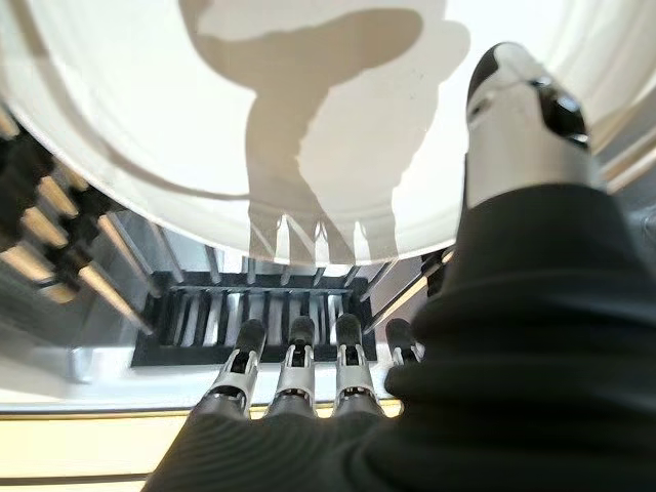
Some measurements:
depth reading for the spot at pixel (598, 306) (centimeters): 4.5
